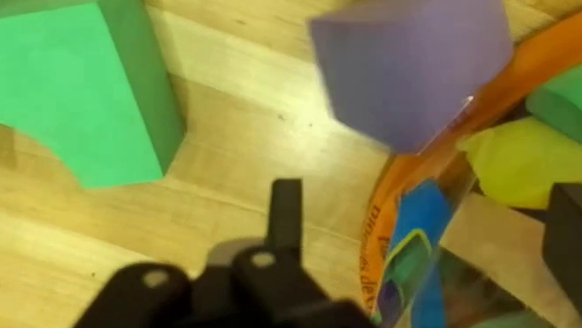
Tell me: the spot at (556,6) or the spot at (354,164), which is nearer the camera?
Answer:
The spot at (556,6) is closer.
